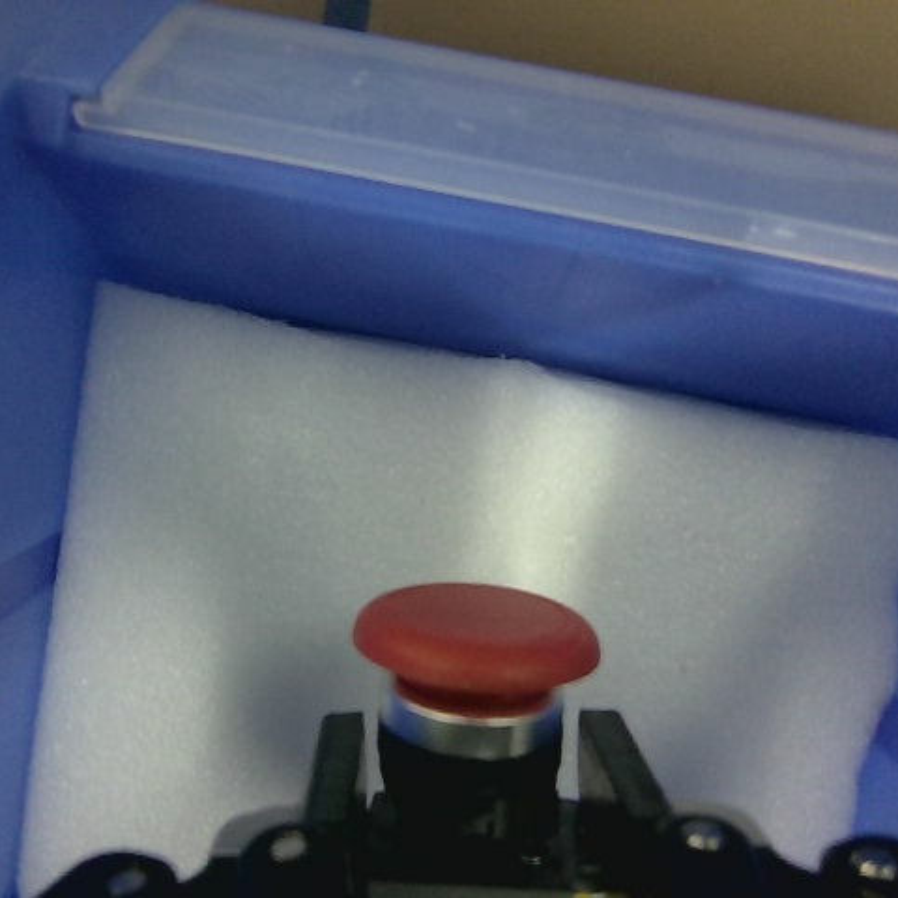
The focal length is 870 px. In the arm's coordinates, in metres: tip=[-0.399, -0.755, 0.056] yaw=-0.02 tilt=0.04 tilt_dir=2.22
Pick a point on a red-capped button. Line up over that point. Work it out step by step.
Red-capped button: pixel (474, 650)
Going straight down, the gripper lands at: (470, 762)
Offset right in the image ≈ 0.000 m
Offset up in the image ≈ 0.027 m
Image right, in the arm's axes = (cos(yaw), sin(yaw)) = (cos(-0.02), sin(-0.02)) = (1.000, -0.020)
Image up, in the arm's axes = (-sin(yaw), cos(yaw)) = (0.020, 1.000)
Move = offset right * image right + offset up * image up = 0.000 * (1.000, -0.020) + 0.027 * (0.020, 1.000) = (0.001, 0.027) m
Target = tip + move = (-0.399, -0.755) + (0.001, 0.027) = (-0.398, -0.728) m
Distance to move = sqrt(0.001^2 + 0.027^2) = 0.027 m
Lined up before moving (within 0.02 m)? 0.027 >= 0.02, so no
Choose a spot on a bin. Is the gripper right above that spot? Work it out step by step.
Bin: pixel (399, 191)
Going straight down, the gripper lands at: (470, 762)
Offset right in the image ≈ -0.010 m
Offset up in the image ≈ 0.099 m
Image right, in the arm's axes = (cos(yaw), sin(yaw)) = (cos(-0.02), sin(-0.02)) = (1.000, -0.020)
Image up, in the arm's axes = (-sin(yaw), cos(yaw)) = (0.020, 1.000)
Move = offset right * image right + offset up * image up = -0.010 * (1.000, -0.020) + 0.099 * (0.020, 1.000) = (-0.008, 0.099) m
Target = tip + move = (-0.399, -0.755) + (-0.008, 0.099) = (-0.407, -0.656) m
Distance to move = sqrt((-0.008)^2 + 0.099^2) = 0.099 m
Lined up (within 0.02 m)? 0.099 >= 0.02, so no
